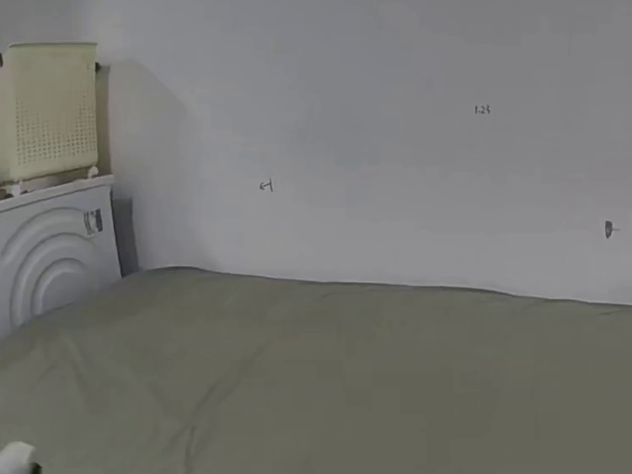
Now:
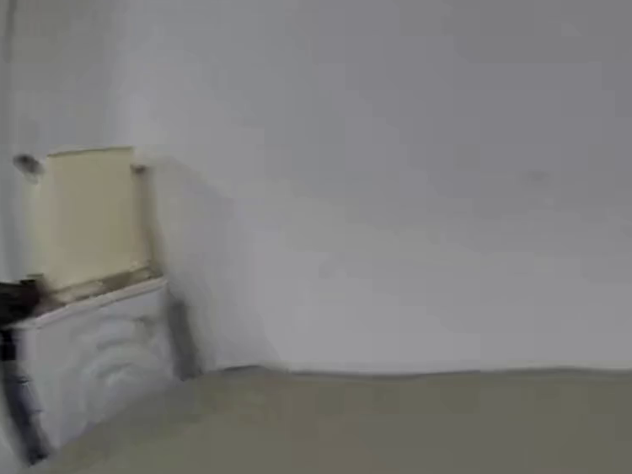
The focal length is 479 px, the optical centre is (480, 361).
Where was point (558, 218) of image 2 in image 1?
[501, 150]
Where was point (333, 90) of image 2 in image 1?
[304, 7]
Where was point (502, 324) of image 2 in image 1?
[436, 244]
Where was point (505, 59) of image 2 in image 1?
out of view
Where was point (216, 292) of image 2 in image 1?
[163, 193]
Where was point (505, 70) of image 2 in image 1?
[472, 8]
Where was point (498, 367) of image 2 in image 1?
[428, 285]
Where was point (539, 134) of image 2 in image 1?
[495, 71]
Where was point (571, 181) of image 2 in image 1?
[519, 118]
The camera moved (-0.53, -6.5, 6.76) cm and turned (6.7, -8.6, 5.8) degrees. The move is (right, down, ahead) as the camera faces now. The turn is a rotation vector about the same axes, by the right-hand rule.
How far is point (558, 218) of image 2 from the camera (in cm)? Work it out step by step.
In image 1: (501, 150)
Lens distortion: too large to triangulate
Depth ≈ 110.5 cm
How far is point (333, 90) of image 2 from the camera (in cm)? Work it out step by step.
In image 1: (304, 7)
Lens distortion: too large to triangulate
Depth ≈ 115.3 cm
